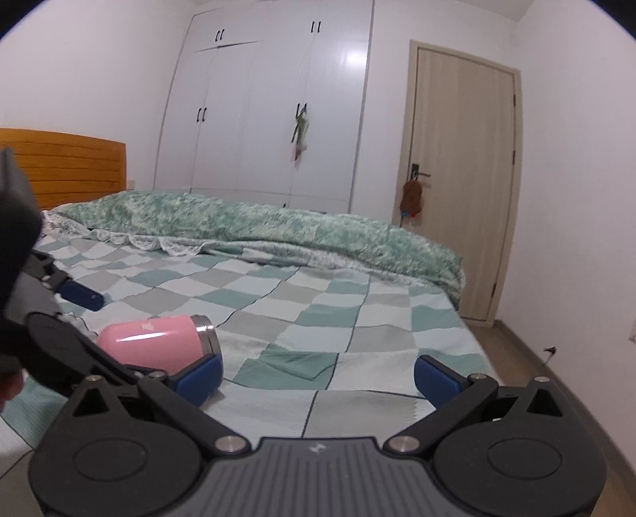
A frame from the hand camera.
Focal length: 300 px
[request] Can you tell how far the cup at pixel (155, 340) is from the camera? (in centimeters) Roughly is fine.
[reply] ~23 centimeters
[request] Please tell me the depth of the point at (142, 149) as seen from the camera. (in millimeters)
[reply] ~1980 millimeters
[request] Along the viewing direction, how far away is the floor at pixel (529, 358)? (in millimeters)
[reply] ~1462 millimeters
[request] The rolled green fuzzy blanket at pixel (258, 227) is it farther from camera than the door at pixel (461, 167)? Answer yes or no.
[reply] No
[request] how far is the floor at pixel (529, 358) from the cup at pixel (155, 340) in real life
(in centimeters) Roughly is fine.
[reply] ~194 centimeters
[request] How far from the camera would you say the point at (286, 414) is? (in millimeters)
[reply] ~252 millimeters
